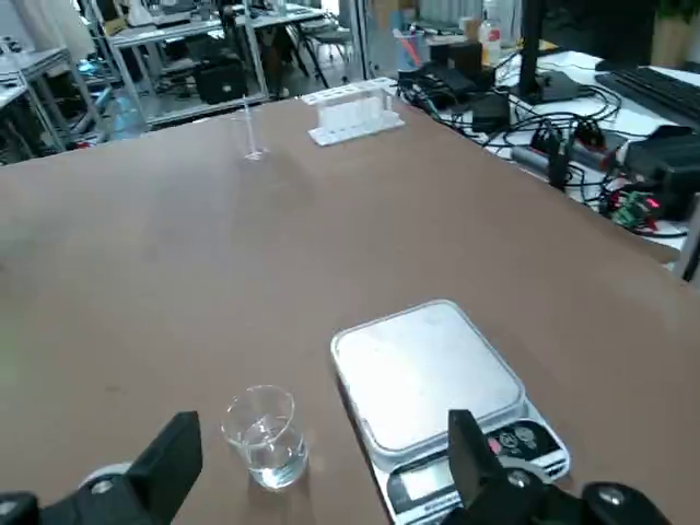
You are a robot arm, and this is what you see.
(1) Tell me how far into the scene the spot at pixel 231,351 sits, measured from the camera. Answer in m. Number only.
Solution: 0.492
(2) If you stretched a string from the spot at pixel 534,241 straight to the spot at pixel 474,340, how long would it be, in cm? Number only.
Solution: 24.8
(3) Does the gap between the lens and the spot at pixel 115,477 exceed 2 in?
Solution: Yes
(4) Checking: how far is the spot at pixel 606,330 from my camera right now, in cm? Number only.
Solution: 44.5
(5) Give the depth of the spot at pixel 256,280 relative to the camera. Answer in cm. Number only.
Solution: 59.8
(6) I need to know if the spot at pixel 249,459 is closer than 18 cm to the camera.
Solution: No
